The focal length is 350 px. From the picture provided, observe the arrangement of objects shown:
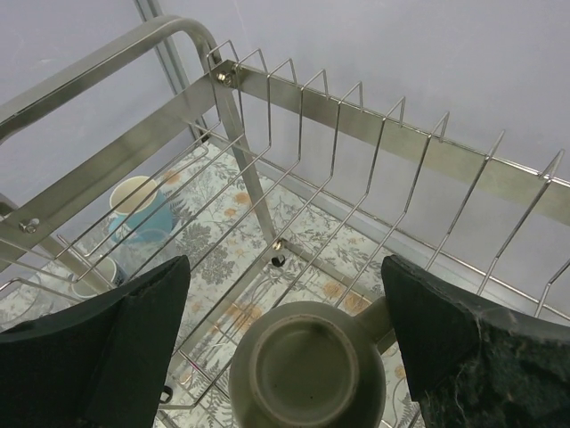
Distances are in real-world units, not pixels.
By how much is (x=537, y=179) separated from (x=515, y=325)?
0.16 m

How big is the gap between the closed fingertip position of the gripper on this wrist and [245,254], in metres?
0.47

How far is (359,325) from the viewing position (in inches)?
5.52

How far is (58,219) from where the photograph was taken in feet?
0.81

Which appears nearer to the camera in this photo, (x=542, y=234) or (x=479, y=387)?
(x=479, y=387)

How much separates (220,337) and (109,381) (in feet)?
1.56

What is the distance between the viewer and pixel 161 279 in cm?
11.5

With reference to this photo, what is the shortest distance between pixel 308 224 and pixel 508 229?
0.31 metres

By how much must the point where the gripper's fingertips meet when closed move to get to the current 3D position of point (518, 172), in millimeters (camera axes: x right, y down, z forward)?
(135, -45, 51)

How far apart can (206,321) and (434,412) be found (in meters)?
0.49

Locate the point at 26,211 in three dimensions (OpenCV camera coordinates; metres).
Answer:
(-0.174, -0.004, 0.228)

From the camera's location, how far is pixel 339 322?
0.448ft

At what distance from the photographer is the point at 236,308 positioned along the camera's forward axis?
0.56m

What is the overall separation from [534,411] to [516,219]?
42.2cm

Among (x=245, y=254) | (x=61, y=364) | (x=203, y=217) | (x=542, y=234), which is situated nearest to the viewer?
(x=61, y=364)

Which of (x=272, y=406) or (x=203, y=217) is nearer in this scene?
(x=272, y=406)

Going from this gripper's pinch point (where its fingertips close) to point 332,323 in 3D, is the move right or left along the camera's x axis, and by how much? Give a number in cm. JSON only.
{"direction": "right", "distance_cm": 1.8}

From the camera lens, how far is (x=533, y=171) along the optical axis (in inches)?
7.76

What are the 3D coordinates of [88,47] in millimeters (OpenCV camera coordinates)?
(-329, -281, 568)

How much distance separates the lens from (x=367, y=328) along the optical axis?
5.55 inches

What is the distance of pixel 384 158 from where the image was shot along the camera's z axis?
491mm

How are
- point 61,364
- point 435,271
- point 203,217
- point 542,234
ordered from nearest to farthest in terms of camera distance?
point 61,364, point 542,234, point 435,271, point 203,217

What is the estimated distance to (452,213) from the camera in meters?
0.47

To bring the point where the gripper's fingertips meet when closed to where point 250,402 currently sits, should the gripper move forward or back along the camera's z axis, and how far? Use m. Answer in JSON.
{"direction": "back", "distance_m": 0.025}

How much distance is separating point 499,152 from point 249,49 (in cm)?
36.7

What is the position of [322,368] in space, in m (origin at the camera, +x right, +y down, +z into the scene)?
(0.013, 0.055, 0.127)
